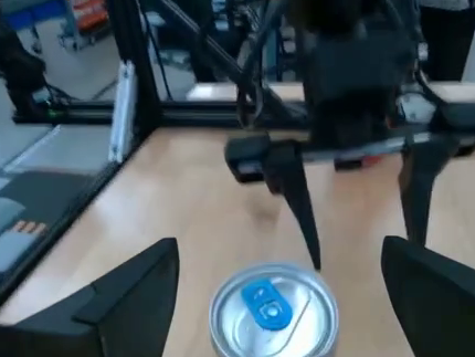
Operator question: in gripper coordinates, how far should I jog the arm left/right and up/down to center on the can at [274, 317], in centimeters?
It's 0.1 cm right and 3.8 cm down in the gripper's frame.
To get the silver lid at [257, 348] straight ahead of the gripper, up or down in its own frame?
It's down in the gripper's frame.
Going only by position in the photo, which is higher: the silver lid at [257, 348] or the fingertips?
In the photo, the fingertips appear higher than the silver lid at [257, 348].
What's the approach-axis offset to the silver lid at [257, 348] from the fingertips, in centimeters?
Looks like 0.8 cm.
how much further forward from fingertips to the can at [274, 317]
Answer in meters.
About 0.017 m, forward only.
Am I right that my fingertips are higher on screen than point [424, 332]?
Yes.
